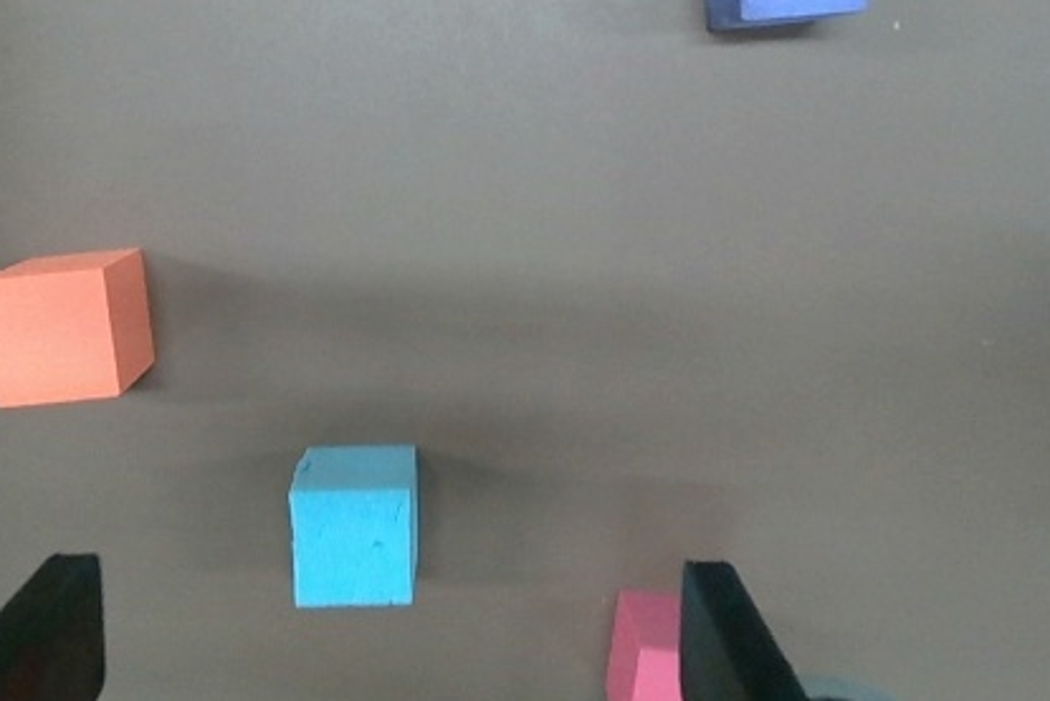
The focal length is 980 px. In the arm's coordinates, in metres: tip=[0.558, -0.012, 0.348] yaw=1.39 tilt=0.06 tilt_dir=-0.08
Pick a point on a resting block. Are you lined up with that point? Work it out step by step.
Resting block: pixel (643, 656)
Where the gripper would land: (434, 231)
Offset right in the image ≈ 0.100 m
Offset up in the image ≈ -0.206 m
Image right, in the arm's axes = (cos(yaw), sin(yaw)) = (cos(1.39), sin(1.39)) = (0.180, 0.984)
Image up, in the arm's axes = (-sin(yaw), cos(yaw)) = (-0.984, 0.180)
Move = offset right * image right + offset up * image up = 0.100 * (0.180, 0.984) + (-0.206) * (-0.984, 0.180) = (0.221, 0.061) m
New position = tip + move = (0.558, -0.012) + (0.221, 0.061) = (0.779, 0.049) m
Distance to move = sqrt(0.221^2 + 0.061^2) = 0.229 m
Lined up (within 0.02 m)? 0.229 >= 0.02, so no
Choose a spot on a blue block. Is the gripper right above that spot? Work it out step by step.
Blue block: pixel (352, 502)
Where the gripper would land: (434, 231)
Offset right in the image ≈ -0.041 m
Offset up in the image ≈ -0.120 m
Image right, in the arm's axes = (cos(yaw), sin(yaw)) = (cos(1.39), sin(1.39)) = (0.180, 0.984)
Image up, in the arm's axes = (-sin(yaw), cos(yaw)) = (-0.984, 0.180)
Move = offset right * image right + offset up * image up = -0.041 * (0.180, 0.984) + (-0.120) * (-0.984, 0.180) = (0.111, -0.062) m
New position = tip + move = (0.558, -0.012) + (0.111, -0.062) = (0.669, -0.074) m
Distance to move = sqrt(0.111^2 + (-0.062)^2) = 0.127 m
Lined up (within 0.02 m)? 0.127 >= 0.02, so no
